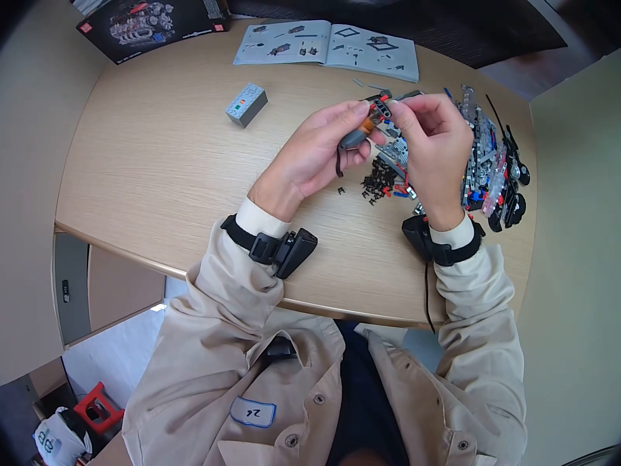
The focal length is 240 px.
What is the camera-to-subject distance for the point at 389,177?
0.352m

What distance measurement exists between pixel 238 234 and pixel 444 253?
0.247 meters

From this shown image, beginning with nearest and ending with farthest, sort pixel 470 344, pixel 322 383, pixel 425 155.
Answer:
pixel 425 155 → pixel 322 383 → pixel 470 344

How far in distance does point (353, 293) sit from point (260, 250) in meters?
0.169

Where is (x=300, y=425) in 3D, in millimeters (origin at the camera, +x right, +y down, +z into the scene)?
(-9, 148, 139)

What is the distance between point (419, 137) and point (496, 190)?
0.273m

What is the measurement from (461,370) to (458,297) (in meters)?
0.102

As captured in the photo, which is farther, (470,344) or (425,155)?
(470,344)

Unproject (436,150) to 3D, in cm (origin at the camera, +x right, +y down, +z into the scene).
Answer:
(11.7, -7.8, 19.1)

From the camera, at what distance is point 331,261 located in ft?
1.165

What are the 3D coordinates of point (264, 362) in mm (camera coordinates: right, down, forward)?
(-67, 186, 304)

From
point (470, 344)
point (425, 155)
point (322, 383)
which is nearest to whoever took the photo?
point (425, 155)

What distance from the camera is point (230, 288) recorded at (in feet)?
0.885

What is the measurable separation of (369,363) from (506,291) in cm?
22.5

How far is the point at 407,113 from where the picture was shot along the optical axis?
0.198m

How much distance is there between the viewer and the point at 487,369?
19.7 centimetres

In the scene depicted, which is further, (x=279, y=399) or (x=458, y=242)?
(x=458, y=242)

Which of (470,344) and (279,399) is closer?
(279,399)

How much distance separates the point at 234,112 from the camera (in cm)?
32.0

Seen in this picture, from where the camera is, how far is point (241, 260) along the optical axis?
0.863 ft

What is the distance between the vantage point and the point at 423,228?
28.9 centimetres

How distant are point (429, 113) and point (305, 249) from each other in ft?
0.733

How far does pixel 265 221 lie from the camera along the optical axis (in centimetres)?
26.1
